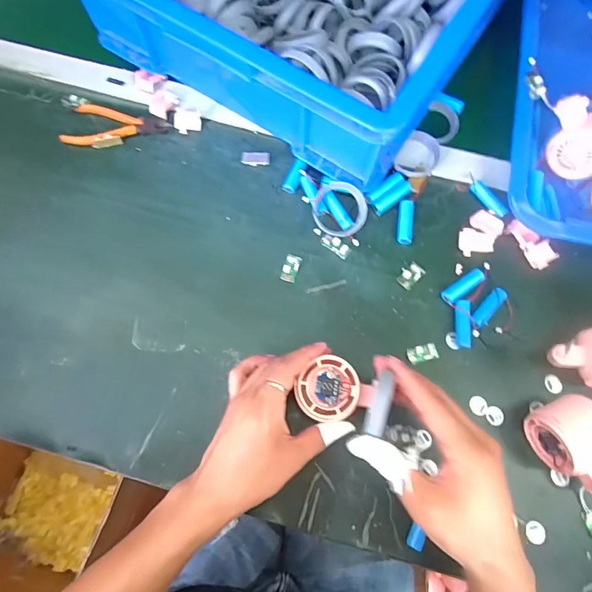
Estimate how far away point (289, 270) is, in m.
0.436
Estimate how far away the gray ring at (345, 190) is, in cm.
44.3
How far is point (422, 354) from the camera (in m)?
0.410
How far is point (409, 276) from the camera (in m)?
0.435
